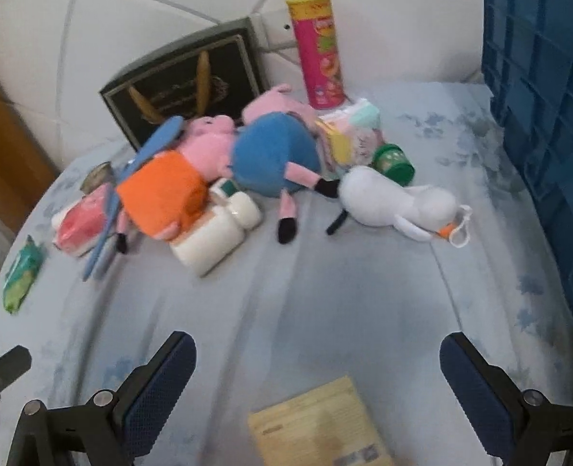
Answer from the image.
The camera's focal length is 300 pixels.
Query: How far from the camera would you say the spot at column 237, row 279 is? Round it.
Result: Roughly 32 centimeters.
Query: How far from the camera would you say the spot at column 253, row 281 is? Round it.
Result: Roughly 31 centimeters.
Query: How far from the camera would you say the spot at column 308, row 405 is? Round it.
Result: Roughly 22 centimeters.
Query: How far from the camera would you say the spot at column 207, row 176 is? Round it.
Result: Roughly 37 centimeters.
